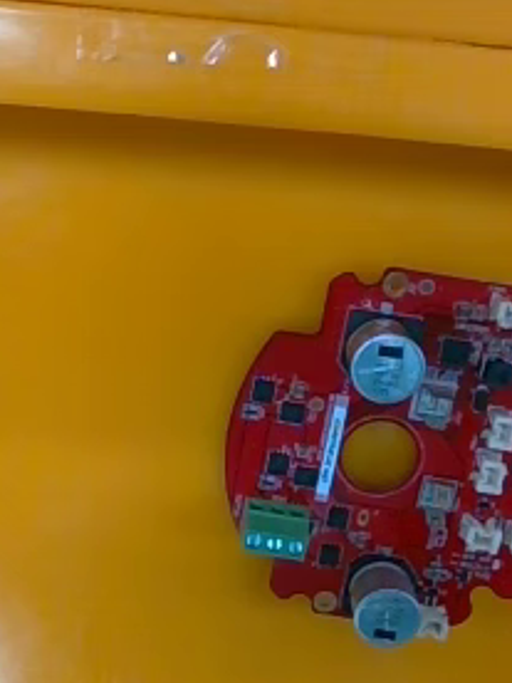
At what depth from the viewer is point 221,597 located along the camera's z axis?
25.4 cm

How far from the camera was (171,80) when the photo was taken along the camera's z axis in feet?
0.499

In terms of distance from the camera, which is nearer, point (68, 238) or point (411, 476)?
point (68, 238)

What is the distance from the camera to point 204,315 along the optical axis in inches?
9.07

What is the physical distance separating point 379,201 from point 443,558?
0.294 feet

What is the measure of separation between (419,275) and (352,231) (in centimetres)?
1.8

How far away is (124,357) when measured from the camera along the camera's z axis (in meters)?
0.230

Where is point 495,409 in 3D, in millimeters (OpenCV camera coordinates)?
(55, 16, 235)

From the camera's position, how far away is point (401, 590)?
234mm

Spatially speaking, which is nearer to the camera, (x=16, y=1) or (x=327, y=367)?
(x=16, y=1)

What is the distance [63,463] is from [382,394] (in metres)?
0.079

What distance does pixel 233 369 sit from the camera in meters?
0.236

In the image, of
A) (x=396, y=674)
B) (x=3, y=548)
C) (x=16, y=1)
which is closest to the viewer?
(x=16, y=1)

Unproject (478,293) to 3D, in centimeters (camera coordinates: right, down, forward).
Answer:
(5.0, -1.1, 23.0)

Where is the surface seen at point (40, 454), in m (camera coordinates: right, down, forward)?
(-0.053, 0.028, 0.234)

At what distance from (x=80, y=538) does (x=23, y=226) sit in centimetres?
8.0

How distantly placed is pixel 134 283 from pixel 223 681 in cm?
11.5

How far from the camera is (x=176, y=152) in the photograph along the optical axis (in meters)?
0.218

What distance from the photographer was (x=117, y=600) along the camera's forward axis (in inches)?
9.81

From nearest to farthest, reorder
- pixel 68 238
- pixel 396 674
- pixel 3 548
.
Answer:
pixel 68 238, pixel 3 548, pixel 396 674

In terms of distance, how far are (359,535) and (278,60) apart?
0.429ft

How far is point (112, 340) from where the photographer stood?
228 millimetres

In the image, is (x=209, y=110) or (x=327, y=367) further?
(x=327, y=367)
